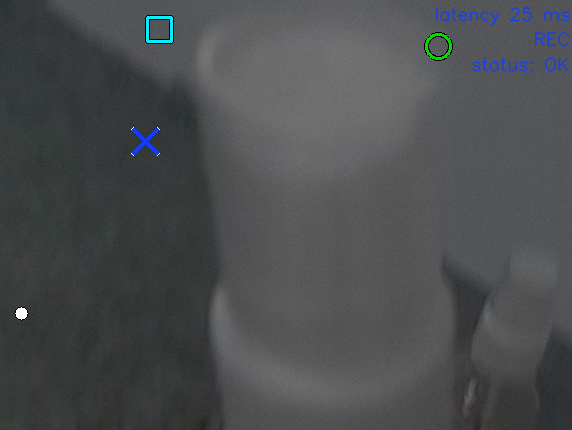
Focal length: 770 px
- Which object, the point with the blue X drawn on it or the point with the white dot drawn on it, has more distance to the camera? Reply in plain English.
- Comparing the point with the blue X drawn on it with the point with the white dot drawn on it, the object at greater depth is the point with the blue X drawn on it.
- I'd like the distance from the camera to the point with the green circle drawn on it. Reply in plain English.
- The z-distance from the camera to the point with the green circle drawn on it is 495 mm.
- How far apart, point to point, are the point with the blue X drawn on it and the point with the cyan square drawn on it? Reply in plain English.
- The distance separating the point with the blue X drawn on it and the point with the cyan square drawn on it is roughly 134 mm.
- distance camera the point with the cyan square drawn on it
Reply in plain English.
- Seen from the camera, the point with the cyan square drawn on it lies at a depth of 665 mm.
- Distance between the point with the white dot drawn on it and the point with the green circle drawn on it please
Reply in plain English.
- Between the point with the white dot drawn on it and the point with the green circle drawn on it, the distance is 294 mm.
